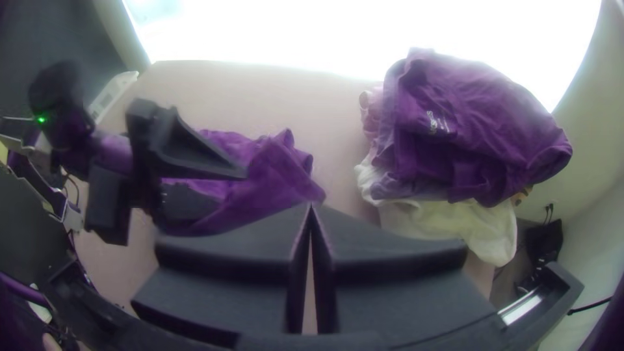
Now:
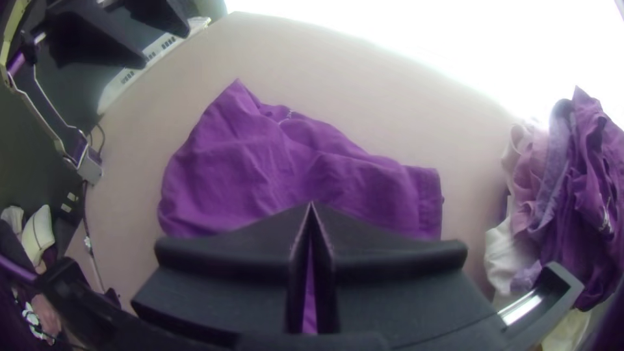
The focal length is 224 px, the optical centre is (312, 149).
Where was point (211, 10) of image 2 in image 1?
[136, 64]
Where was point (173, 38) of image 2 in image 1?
[110, 96]
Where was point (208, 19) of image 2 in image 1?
[137, 72]
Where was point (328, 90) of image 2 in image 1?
[234, 109]
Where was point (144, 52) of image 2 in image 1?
[89, 110]
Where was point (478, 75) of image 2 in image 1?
[350, 63]
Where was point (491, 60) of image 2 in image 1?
[362, 48]
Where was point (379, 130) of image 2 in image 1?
[270, 126]
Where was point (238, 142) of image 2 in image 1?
hidden
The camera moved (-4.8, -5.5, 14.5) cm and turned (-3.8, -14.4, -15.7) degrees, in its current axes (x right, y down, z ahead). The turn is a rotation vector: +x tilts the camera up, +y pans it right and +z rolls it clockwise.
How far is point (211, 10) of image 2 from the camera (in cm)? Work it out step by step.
In image 1: (136, 64)
Lens distortion: too large to triangulate
Estimated depth ≈ 116.0 cm
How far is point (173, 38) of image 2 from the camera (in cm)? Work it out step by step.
In image 1: (110, 96)
Lens distortion: too large to triangulate
Estimated depth ≈ 86.9 cm
